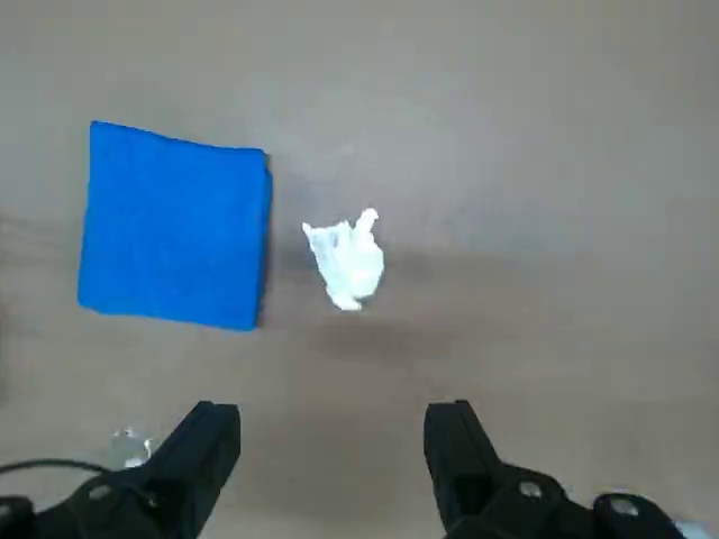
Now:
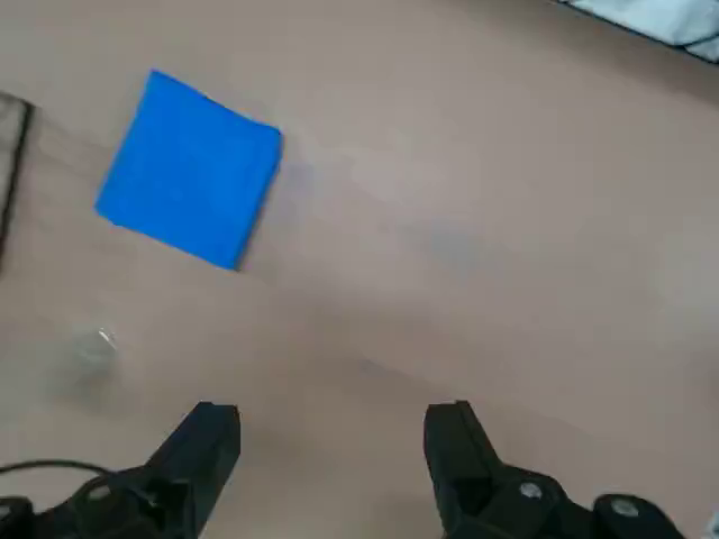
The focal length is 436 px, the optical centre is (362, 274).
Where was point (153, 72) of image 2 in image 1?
[93, 123]
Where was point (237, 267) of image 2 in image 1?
[257, 322]
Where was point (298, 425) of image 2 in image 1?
[377, 476]
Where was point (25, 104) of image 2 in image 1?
out of view
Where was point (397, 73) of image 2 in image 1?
[381, 39]
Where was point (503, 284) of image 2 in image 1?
[574, 256]
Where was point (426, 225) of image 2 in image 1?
[464, 212]
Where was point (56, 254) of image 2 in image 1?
[55, 361]
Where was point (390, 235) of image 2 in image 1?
[425, 235]
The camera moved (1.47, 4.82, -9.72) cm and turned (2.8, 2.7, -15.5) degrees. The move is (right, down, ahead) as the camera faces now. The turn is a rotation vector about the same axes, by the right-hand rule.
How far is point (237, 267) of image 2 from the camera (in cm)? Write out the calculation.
Same point in image 1: (257, 322)
Lens distortion: small
With the camera's turn undone = (257, 322) rotated by (-2.8, -2.7, 15.5) degrees = (223, 311)
Shift in y = 311 - 267 = 44 px
Pixels from centre = 311 - 274 = 37 px
Depth = (focal length × move down - pixels from centre × move ahead) / shift = (436 × 4.82 - 37 × (-9.72)) / 44 = (2101.52 - (-359.64)) / 44 = 2461.16 / 44 = 55.9 cm
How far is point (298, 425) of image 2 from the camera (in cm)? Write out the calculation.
Same point in image 1: (377, 476)
Lens distortion: small
With the camera's turn undone = (377, 476) rotated by (-2.8, -2.7, 15.5) degrees = (298, 497)
Shift in y = 497 - 425 = 72 px
Pixels from centre = 497 - 274 = 223 px
Depth = (focal length × move down - pixels from centre × move ahead) / shift = (436 × 4.82 - 223 × (-9.72)) / 72 = (2101.52 - (-2167.56)) / 72 = 4269.08 / 72 = 59.3 cm
